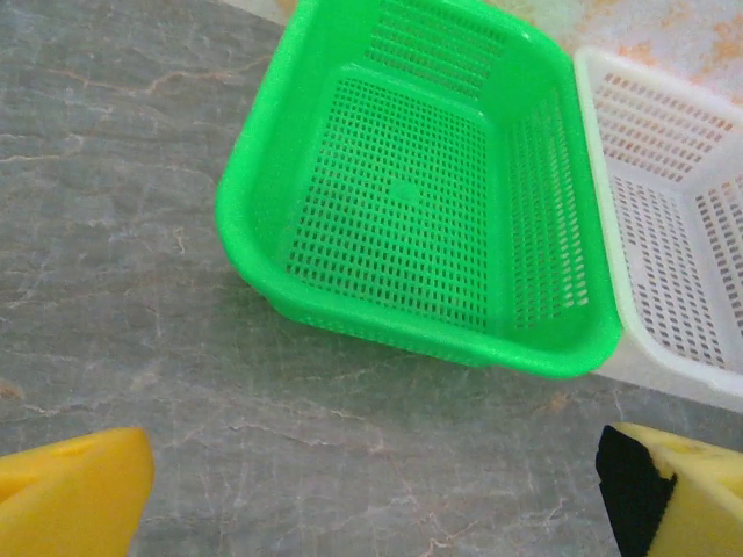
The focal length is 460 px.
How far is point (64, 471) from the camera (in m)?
0.07
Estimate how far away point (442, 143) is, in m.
0.47
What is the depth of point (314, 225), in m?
0.37
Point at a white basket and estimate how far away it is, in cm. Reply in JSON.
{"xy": [664, 138], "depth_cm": 50.8}
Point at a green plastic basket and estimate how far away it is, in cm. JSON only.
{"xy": [406, 202], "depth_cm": 41.1}
